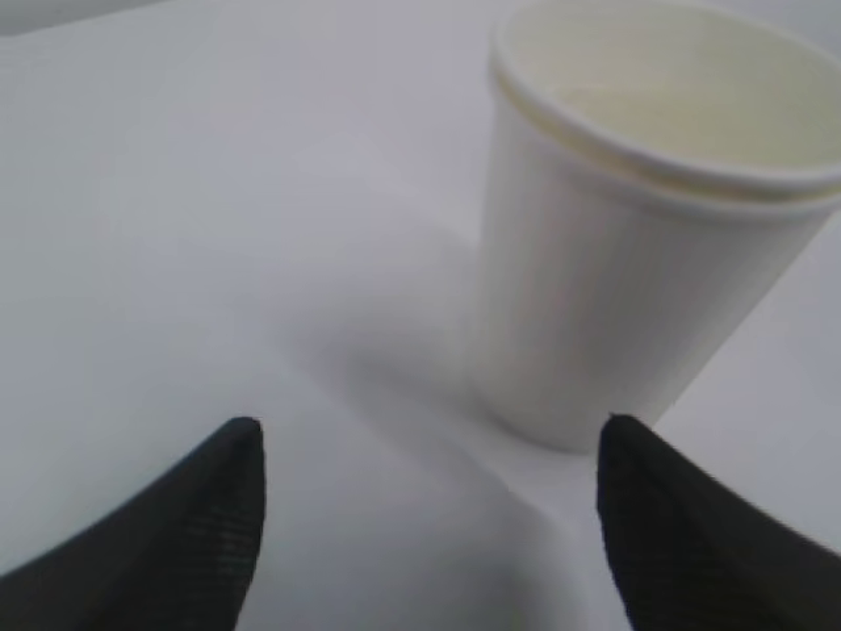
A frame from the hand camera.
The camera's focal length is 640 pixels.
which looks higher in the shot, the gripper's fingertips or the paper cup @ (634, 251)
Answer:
the paper cup @ (634, 251)
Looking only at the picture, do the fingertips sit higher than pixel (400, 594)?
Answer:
yes
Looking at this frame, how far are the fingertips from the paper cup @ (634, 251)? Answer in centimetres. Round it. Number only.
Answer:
5
